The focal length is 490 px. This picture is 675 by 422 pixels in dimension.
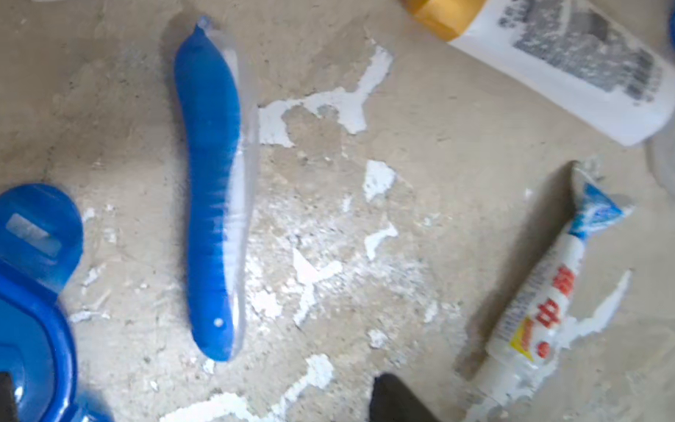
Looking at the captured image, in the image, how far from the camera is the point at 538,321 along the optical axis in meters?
0.238

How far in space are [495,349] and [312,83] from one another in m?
0.129

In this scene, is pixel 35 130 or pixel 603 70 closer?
pixel 35 130

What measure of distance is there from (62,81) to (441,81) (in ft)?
0.488

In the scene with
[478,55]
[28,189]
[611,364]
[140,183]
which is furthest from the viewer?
[611,364]

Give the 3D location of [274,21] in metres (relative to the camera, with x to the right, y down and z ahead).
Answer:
(-0.022, -0.064, 0.175)

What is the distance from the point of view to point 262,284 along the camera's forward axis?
0.626ft

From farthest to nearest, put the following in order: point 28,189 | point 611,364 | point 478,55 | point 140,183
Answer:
point 611,364, point 478,55, point 140,183, point 28,189

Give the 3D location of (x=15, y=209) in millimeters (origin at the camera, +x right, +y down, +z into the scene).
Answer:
(-99, 1, 137)

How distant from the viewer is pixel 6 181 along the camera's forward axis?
13.8 centimetres

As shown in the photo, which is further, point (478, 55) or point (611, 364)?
point (611, 364)

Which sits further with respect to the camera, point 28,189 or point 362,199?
point 362,199

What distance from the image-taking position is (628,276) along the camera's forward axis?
0.943 ft

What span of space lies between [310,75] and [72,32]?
8.8 centimetres

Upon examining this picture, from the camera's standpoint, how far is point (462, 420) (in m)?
0.251

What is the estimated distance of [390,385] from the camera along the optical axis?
10.3cm

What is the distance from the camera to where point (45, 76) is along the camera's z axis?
0.451 ft

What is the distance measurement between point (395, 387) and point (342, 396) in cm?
12.2

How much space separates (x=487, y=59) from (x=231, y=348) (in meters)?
0.138

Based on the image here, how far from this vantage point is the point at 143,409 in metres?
0.176

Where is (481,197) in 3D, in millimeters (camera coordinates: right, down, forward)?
(57, -8, 236)

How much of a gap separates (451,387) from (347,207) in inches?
3.54

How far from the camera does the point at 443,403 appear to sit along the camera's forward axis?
0.244 meters
